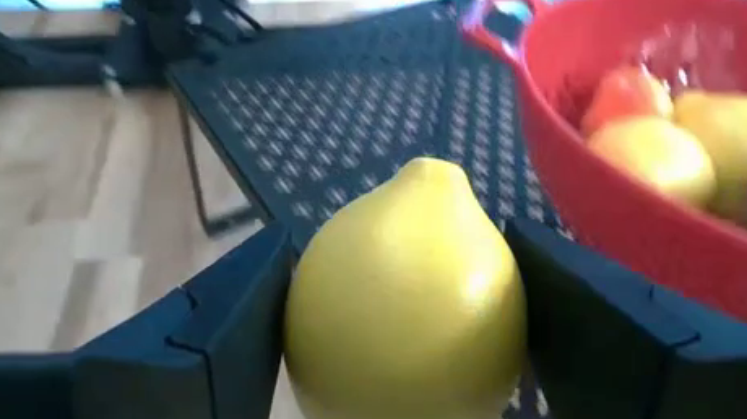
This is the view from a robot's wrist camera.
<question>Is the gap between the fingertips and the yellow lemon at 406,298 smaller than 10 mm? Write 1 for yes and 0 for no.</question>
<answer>0</answer>
